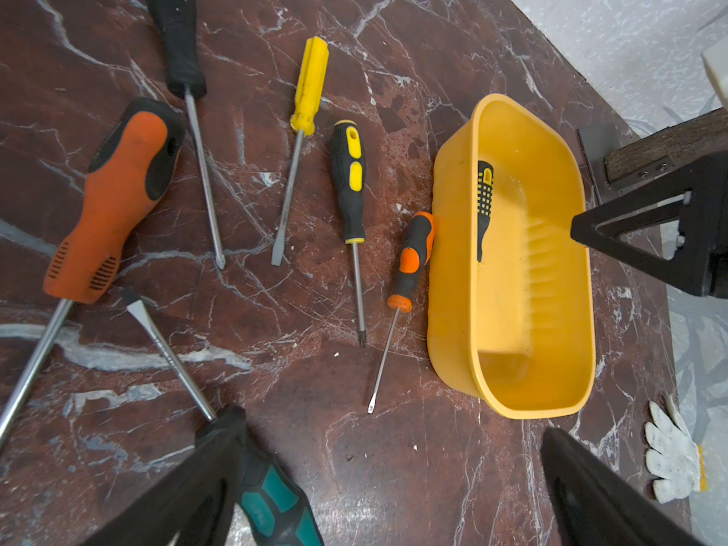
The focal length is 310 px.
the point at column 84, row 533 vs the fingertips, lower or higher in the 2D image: lower
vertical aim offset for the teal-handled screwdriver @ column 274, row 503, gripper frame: down: 3 inches
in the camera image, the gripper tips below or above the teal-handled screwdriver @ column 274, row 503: above
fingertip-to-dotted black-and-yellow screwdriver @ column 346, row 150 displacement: left: 1 inch / up: 2 inches / forward: 7 inches
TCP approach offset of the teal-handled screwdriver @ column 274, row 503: 1 inch
